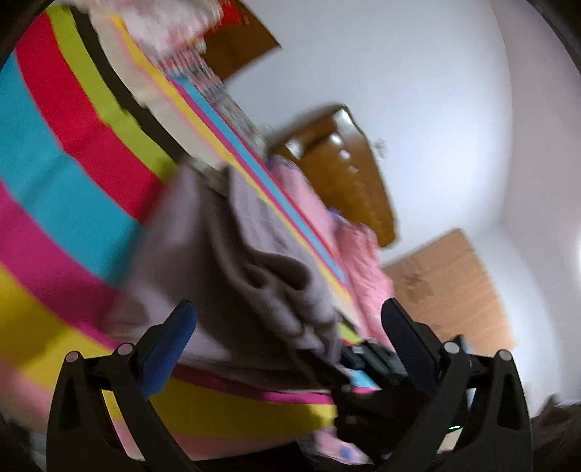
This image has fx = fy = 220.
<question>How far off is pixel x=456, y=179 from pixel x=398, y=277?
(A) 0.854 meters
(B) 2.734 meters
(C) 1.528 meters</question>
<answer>(C) 1.528 meters</answer>
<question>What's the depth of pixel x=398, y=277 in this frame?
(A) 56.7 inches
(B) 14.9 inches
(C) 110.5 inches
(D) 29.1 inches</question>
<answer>(C) 110.5 inches</answer>
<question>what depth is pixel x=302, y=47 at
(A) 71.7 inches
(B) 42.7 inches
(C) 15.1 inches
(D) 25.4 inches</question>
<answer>(B) 42.7 inches</answer>
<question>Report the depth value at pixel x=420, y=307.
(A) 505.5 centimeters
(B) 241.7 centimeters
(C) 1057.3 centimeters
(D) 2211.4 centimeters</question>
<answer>(B) 241.7 centimeters</answer>
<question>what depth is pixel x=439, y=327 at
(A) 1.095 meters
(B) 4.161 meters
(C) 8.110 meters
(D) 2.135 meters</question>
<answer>(D) 2.135 meters</answer>
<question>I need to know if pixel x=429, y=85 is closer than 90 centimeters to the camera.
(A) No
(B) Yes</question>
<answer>(A) No</answer>
